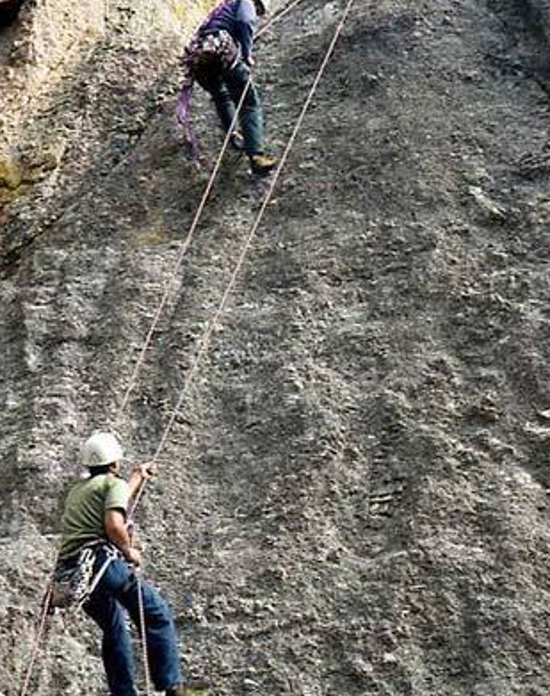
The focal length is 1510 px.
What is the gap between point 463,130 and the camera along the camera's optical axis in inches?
521

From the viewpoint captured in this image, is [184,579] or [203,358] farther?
[203,358]

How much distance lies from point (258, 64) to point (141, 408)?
16.9ft

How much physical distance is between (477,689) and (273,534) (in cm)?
185

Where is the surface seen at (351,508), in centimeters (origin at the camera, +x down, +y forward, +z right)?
(108, 1016, 51)

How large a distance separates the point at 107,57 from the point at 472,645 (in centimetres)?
928

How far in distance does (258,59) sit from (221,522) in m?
6.57

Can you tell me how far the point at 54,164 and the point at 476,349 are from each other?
5601 mm

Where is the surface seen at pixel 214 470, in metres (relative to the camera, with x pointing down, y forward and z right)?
(0.88, 10.76, -0.43)

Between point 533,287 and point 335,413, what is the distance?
6.25ft

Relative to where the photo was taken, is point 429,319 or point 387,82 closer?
point 429,319

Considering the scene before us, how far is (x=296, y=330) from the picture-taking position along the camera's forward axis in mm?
11695

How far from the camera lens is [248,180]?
13491 millimetres

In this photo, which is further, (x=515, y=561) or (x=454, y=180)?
(x=454, y=180)

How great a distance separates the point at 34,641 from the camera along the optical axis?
9150 millimetres

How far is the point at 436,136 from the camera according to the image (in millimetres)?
13187

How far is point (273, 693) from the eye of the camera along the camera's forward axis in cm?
898

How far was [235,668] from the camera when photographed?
9170mm

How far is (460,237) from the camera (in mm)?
12166

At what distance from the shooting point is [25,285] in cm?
1309

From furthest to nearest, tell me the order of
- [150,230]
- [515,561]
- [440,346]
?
1. [150,230]
2. [440,346]
3. [515,561]

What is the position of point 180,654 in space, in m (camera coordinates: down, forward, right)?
(1.90, 9.38, -0.59)

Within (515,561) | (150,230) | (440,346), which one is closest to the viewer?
(515,561)
